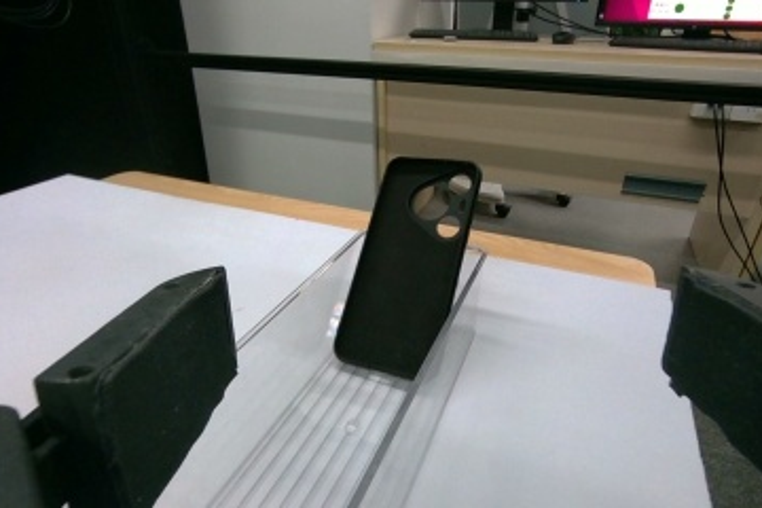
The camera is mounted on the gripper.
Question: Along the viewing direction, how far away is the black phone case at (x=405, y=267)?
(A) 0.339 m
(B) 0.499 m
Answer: (A) 0.339 m

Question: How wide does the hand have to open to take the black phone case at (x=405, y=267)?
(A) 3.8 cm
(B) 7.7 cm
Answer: (B) 7.7 cm

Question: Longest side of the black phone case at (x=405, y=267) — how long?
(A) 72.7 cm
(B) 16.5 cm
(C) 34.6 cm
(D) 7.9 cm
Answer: (B) 16.5 cm

